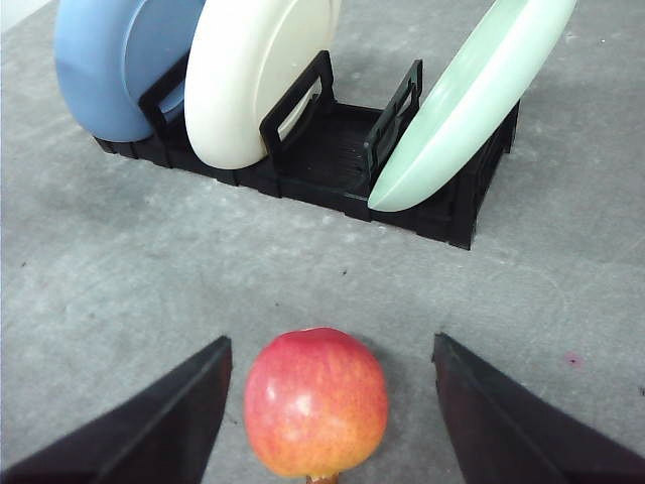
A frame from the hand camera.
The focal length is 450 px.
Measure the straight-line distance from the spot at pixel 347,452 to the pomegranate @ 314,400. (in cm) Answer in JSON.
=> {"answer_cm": 3.0}
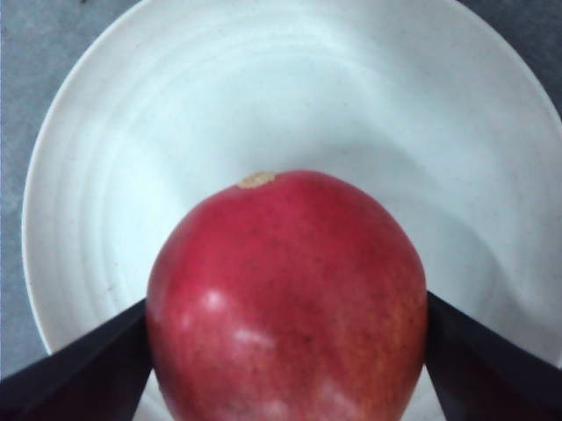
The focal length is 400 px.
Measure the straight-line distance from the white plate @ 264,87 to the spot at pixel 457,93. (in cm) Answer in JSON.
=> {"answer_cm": 7.4}
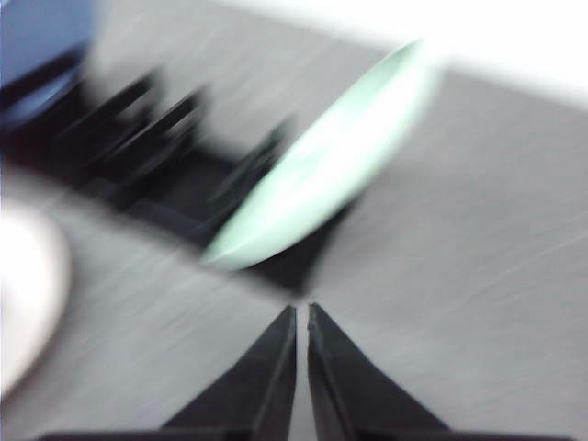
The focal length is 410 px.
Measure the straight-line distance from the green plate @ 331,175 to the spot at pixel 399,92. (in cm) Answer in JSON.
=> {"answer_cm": 5.5}
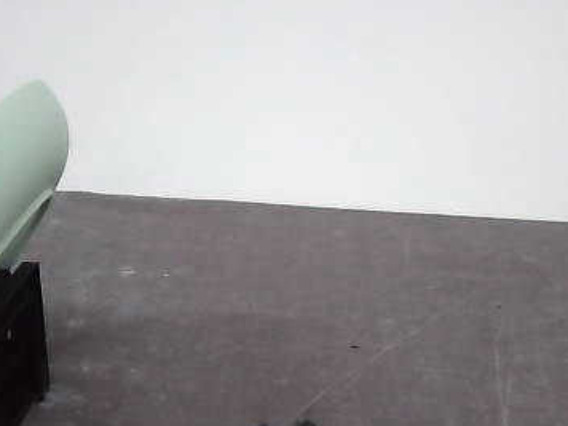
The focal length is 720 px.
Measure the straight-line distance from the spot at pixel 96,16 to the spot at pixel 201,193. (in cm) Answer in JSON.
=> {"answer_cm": 19.1}
